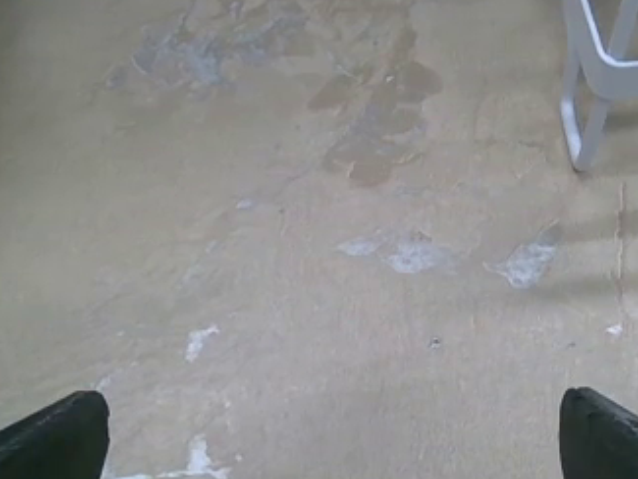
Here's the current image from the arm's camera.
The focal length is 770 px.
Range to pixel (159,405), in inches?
9.2 in.

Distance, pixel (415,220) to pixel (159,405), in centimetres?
10.1 cm.

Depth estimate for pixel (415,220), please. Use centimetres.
25.5 cm.

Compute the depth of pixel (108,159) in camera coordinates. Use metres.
0.282 m.

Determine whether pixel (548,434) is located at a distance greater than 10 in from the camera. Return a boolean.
False

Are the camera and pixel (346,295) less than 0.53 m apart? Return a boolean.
True

